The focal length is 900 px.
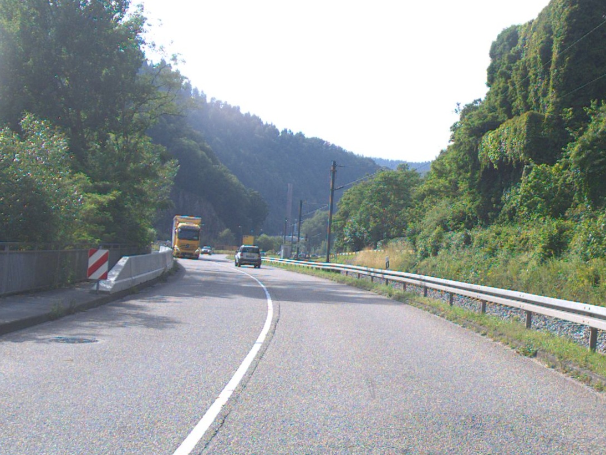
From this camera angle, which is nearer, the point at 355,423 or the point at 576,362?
the point at 355,423

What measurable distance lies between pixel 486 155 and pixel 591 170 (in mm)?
19664

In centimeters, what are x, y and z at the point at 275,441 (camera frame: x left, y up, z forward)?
(22, -164, 724)

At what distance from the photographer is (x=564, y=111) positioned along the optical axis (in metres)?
48.4

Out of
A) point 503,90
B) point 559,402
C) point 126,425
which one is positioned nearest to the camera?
point 126,425

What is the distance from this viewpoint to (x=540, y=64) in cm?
5108

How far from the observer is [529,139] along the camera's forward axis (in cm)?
4911

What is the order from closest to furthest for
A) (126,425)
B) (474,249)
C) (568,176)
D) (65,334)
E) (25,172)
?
(126,425) → (65,334) → (25,172) → (568,176) → (474,249)

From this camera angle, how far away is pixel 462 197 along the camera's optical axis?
6574 centimetres

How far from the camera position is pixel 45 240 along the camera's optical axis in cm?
2423

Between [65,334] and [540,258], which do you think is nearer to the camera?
[65,334]

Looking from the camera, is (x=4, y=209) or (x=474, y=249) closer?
(x=4, y=209)

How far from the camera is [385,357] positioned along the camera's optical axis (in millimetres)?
13165

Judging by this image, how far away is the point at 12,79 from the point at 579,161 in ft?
82.4

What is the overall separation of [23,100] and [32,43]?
511 cm

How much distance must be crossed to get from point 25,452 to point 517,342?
9771 mm

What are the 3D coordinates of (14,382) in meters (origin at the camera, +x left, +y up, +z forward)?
(3.19, -1.64, 10.24)

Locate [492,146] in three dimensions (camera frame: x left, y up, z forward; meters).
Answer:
(-11.95, 4.88, 55.78)

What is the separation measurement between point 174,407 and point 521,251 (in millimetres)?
33489

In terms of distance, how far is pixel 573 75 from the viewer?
48.4 m

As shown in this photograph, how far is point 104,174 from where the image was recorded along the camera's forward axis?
35.7 m

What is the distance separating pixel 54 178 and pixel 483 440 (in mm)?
18027

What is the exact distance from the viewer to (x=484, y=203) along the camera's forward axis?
204 ft
